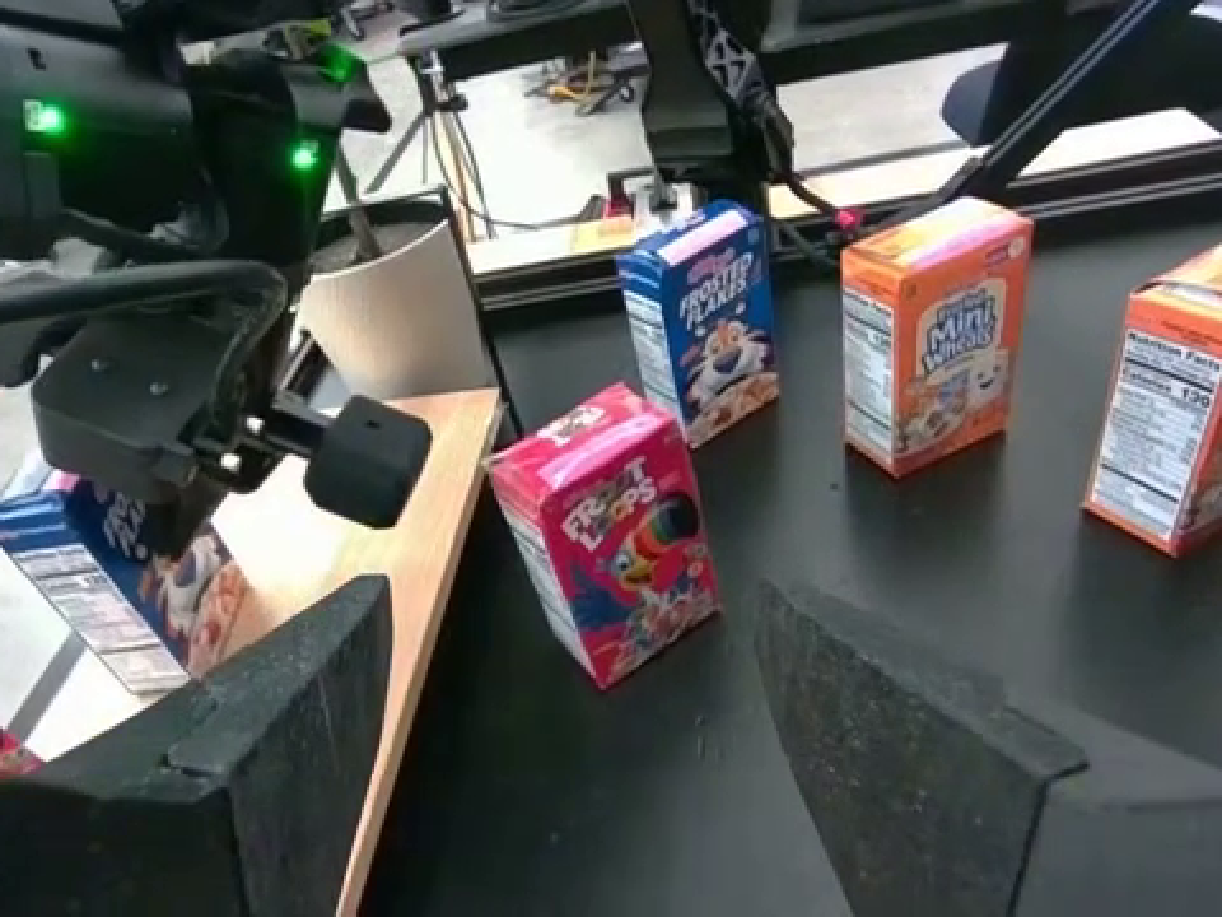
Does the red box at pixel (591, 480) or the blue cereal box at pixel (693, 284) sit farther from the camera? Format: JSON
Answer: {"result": "blue cereal box"}
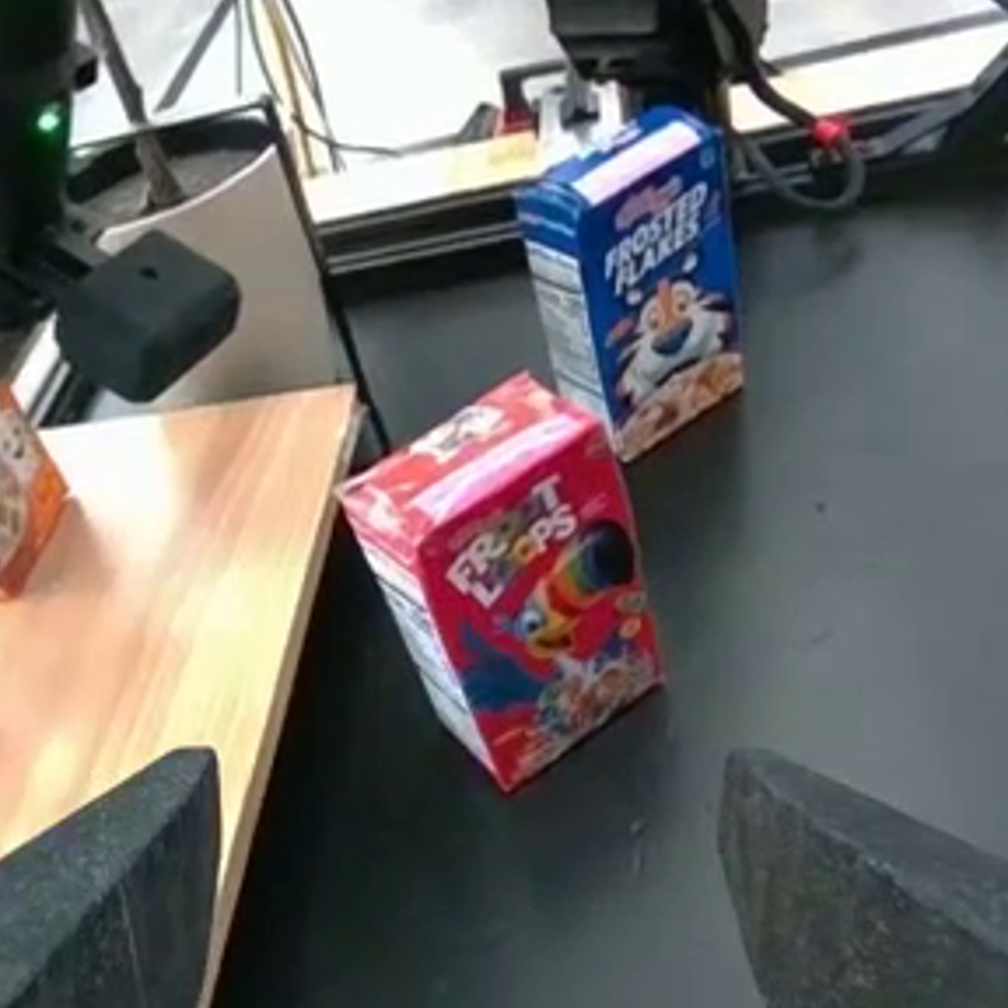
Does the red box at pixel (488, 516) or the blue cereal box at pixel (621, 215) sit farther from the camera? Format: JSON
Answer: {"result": "blue cereal box"}
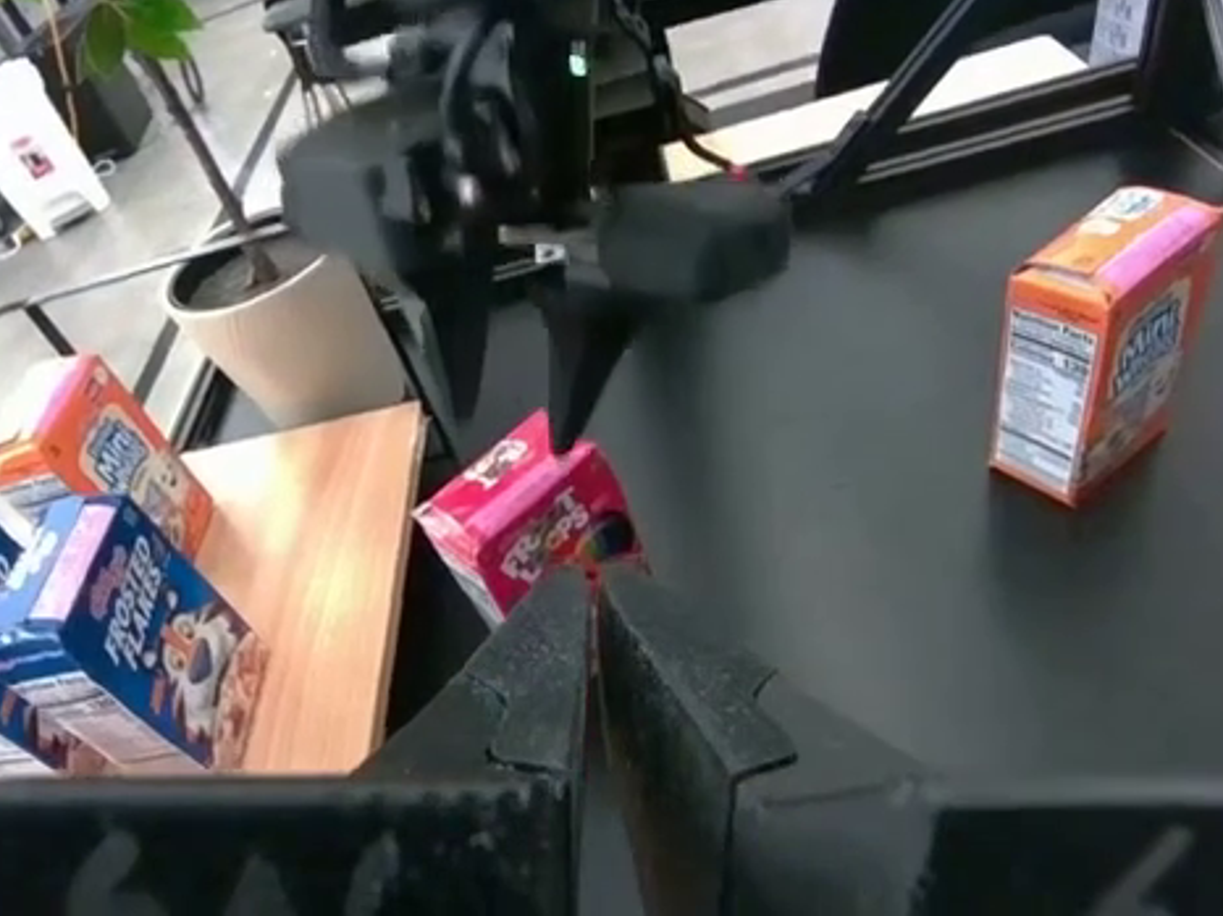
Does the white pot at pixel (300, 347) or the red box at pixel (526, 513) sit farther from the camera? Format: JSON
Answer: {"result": "white pot"}
